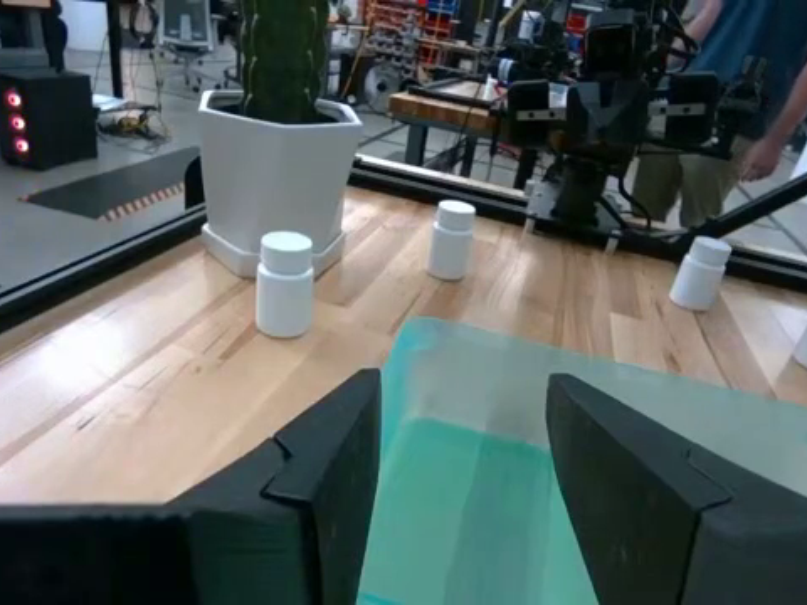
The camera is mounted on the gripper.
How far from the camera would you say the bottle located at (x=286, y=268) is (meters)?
approximately 0.387m
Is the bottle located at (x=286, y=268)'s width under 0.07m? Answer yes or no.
yes
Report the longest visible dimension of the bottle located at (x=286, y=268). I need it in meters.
approximately 0.078m
